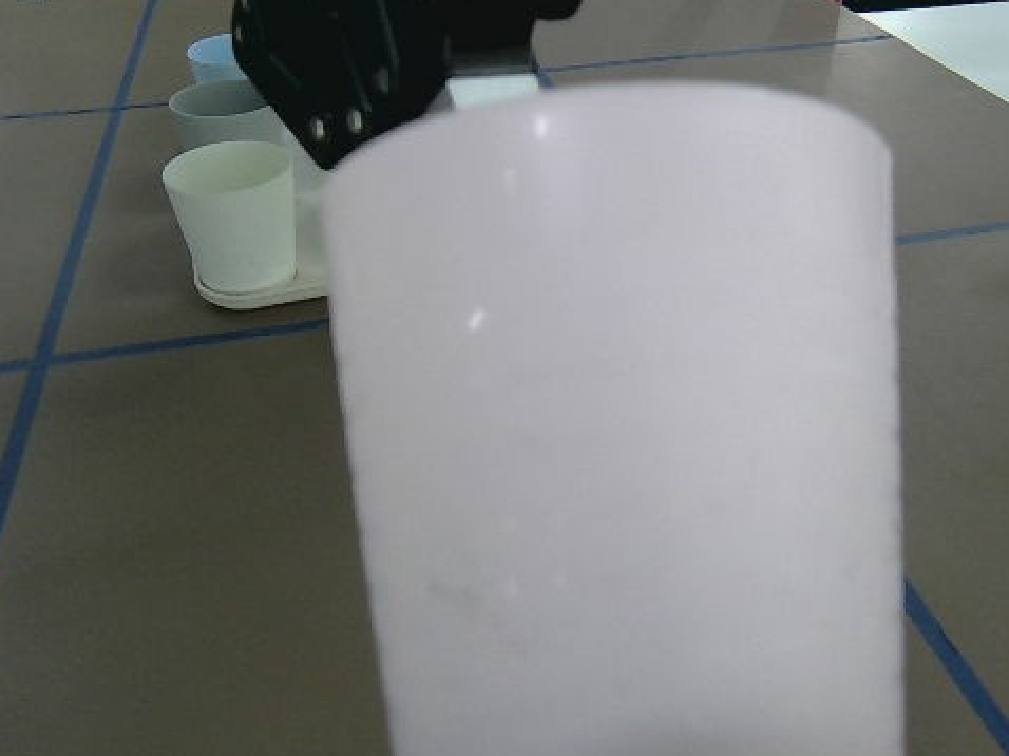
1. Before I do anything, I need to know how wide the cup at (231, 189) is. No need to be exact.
3 inches
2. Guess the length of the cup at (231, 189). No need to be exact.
4 inches
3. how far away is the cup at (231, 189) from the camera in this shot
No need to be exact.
25 inches
